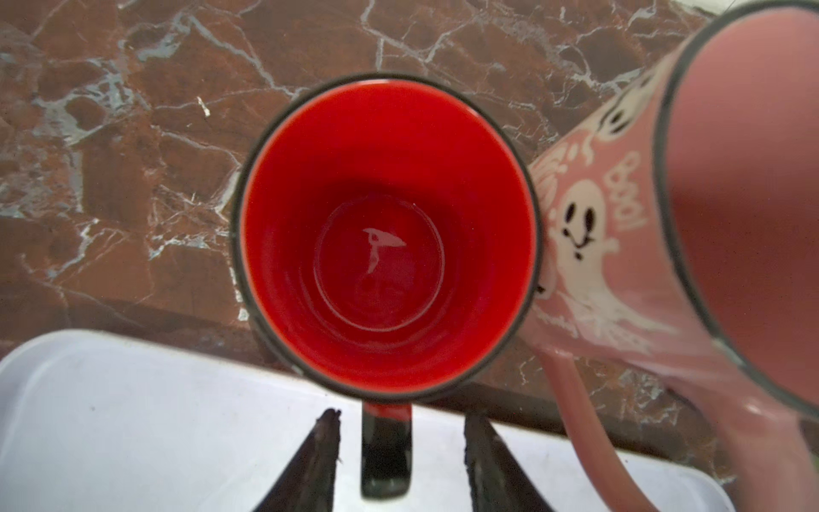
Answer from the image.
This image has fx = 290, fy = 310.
**To crop this photo so the pink mug located at (663, 231) stays in but the red mug located at (388, 230) is cut off, which side should I trim from, left or right?**
Left.

**Suppose the pink mug located at (663, 231) gets nudged to the right in the picture; would it end up more centred?**
No.

**Were the two exactly the same model, which would appear tinier in this gripper's view, the pink mug located at (663, 231) or the red mug located at (388, 230)?**
The red mug.

**Suppose a depth sensor's output is colored so far things are bright and near things are dark. Which of the red mug located at (388, 230) or the pink mug located at (663, 231) shows up brighter?**
The red mug.

